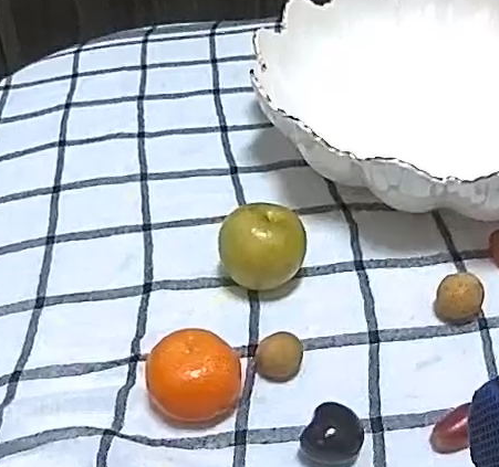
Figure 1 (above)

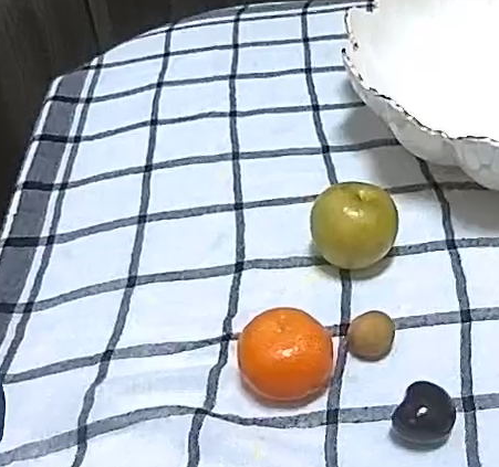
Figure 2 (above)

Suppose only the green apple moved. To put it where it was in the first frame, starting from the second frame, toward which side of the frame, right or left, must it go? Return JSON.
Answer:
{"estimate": "left"}
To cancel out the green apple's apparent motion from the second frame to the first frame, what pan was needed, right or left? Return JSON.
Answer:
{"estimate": "left"}
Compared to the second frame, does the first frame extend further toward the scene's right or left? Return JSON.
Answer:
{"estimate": "right"}
